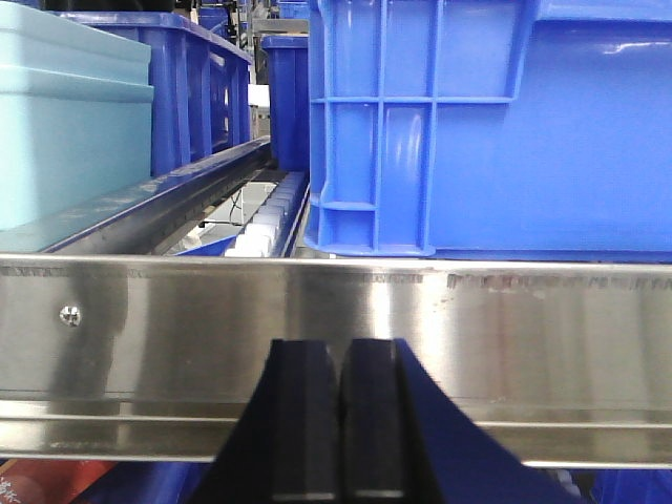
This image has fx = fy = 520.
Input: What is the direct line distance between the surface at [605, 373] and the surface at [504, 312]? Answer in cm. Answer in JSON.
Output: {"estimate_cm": 5.3}
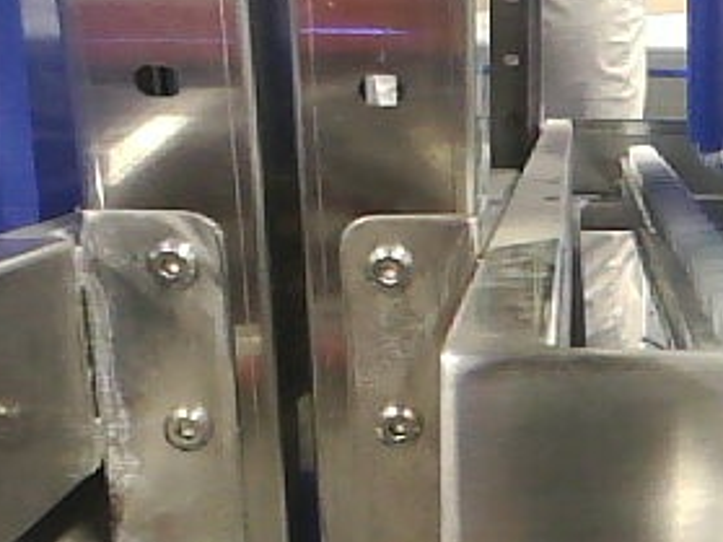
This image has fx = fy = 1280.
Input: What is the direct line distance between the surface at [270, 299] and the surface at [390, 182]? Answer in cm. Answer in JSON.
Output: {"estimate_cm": 4.8}
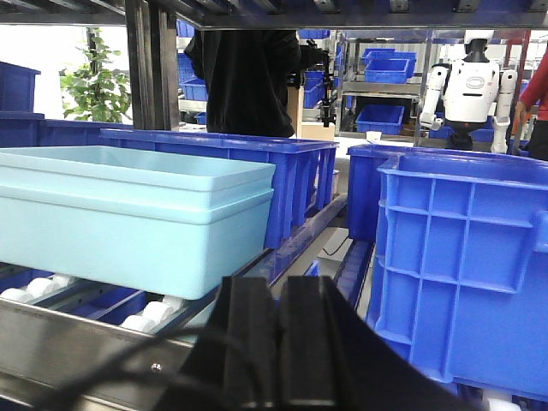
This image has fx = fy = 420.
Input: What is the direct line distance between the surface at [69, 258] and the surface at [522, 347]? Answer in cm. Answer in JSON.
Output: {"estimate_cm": 44.8}
